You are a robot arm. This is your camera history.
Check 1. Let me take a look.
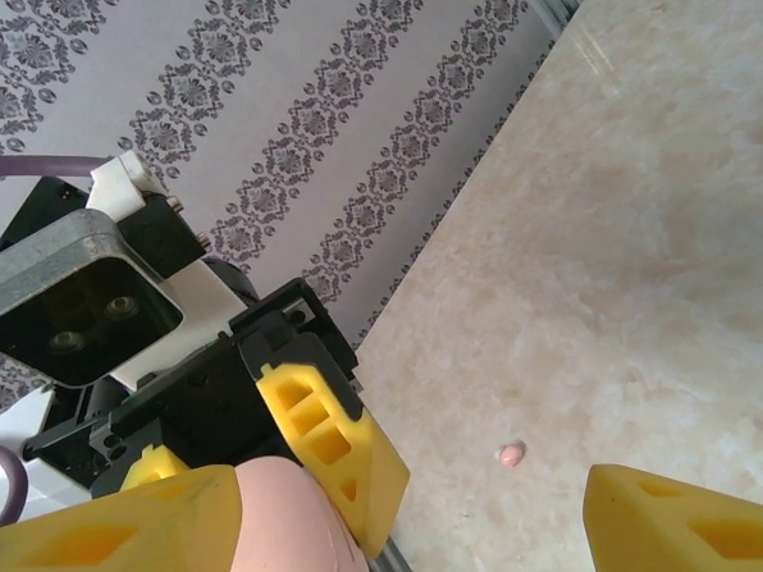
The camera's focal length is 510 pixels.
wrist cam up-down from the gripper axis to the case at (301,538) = Down 3.4 centimeters
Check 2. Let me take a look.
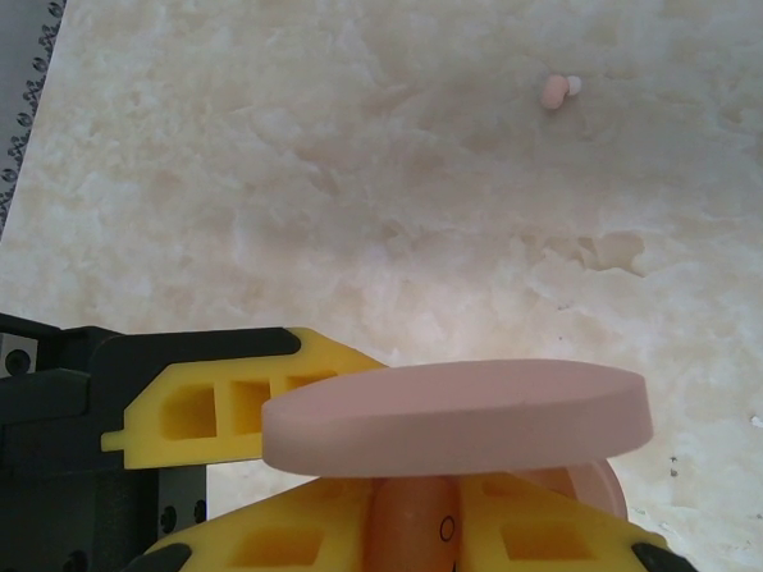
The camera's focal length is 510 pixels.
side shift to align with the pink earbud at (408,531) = Left 0.1 centimeters
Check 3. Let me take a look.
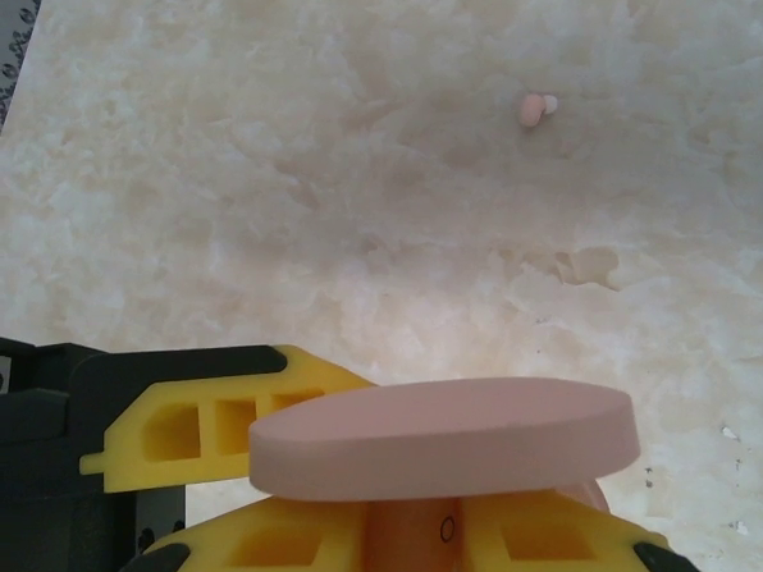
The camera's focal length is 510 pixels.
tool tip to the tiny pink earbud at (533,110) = 30.3 centimeters
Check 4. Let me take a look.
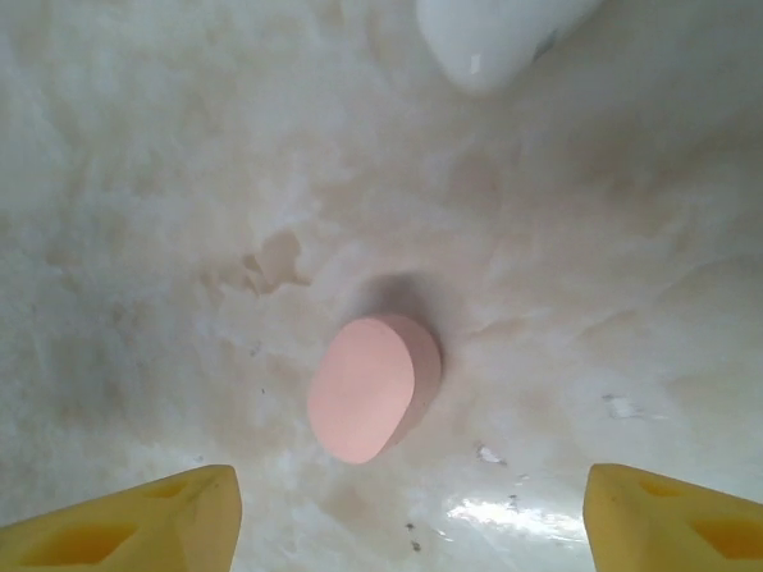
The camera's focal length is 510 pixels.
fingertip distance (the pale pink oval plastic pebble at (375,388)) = 8.6 centimeters
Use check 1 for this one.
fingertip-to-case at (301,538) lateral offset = Left 2.7 centimeters
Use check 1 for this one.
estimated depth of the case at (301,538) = 12.3 centimeters
